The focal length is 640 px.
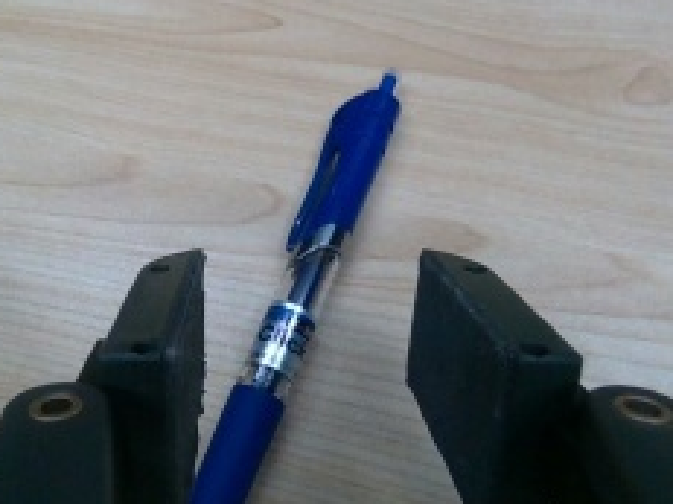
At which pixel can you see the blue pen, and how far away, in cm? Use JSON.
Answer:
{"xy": [286, 351], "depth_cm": 13.4}

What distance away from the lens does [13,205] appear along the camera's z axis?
16.0 cm

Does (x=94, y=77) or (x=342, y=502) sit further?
(x=94, y=77)

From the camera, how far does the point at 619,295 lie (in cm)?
15.5

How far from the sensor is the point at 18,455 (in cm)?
5.8

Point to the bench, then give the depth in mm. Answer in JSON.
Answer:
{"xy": [578, 56], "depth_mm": 192}

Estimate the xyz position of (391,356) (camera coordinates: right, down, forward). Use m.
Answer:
(0.012, 0.024, 0.145)

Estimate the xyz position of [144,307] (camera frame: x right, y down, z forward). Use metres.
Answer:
(-0.026, 0.008, 0.084)

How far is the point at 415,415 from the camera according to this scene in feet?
0.455

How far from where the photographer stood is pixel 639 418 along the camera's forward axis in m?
0.073

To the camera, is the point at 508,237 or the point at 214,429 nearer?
the point at 214,429

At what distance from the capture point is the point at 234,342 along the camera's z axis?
0.145 m

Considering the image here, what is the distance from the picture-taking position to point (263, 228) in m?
0.160

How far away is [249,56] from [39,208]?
0.248 feet

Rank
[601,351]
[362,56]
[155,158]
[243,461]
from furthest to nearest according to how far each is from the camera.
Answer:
[362,56], [155,158], [601,351], [243,461]

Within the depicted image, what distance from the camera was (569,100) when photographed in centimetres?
18.4

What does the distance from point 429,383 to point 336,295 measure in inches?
2.12

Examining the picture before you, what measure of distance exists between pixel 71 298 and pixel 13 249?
0.076 feet
